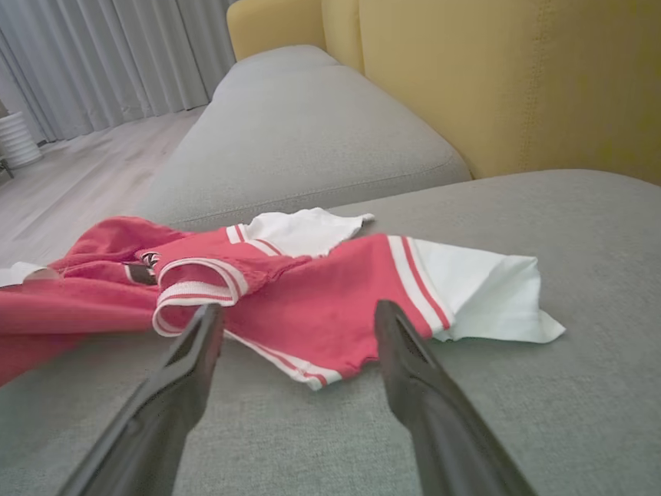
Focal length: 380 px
Question: depth from camera for the yellow back cushion at pixel (531, 68)
In centimetres, please. Answer in JSON.
Answer: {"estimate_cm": 50.2}

Question: Who's farther from the camera here, the surface at (615, 97) or the garment at pixel (299, 290)? Answer in JSON.
Answer: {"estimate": "surface at (615, 97)"}

Question: what's the real distance the garment at pixel (299, 290) to the yellow back cushion at pixel (531, 68)
In centimetres, please. Answer in JSON.
Answer: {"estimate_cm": 44.2}

Question: Give me the depth of the surface at (302, 305). In centimetres, please. Answer in JSON.
Answer: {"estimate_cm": 24.2}

Question: Looking at this photo, is the surface at (8, 151) farther from the camera than the surface at (636, 255)? Answer in JSON.
Answer: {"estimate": true}

Question: Is the surface at (320, 56) nearer than 80cm to the camera or not? Answer in JSON.
Answer: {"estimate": false}

Question: Please tell me the depth of the surface at (365, 178) as seen from the camera. In centimetres, please. Answer in JSON.
Answer: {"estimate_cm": 57.5}

Question: Where along the depth axis is the surface at (522, 137), counting from the camera? In centimetres, please. Answer in JSON.
Answer: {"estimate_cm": 54.4}

